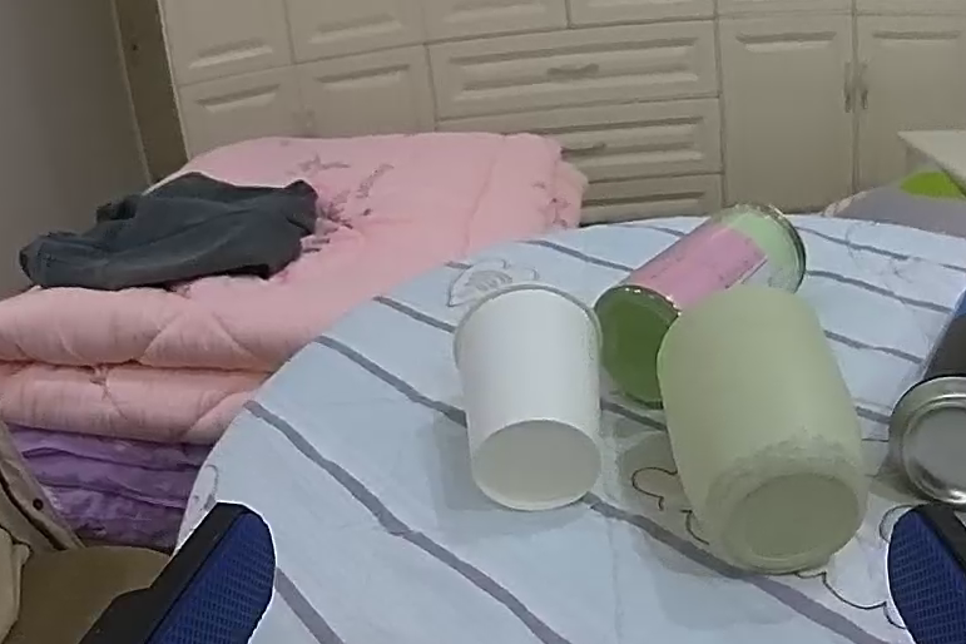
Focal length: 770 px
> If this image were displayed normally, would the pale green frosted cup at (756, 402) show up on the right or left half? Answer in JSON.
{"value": "right"}
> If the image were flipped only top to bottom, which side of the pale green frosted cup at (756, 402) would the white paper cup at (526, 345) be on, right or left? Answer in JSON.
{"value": "left"}
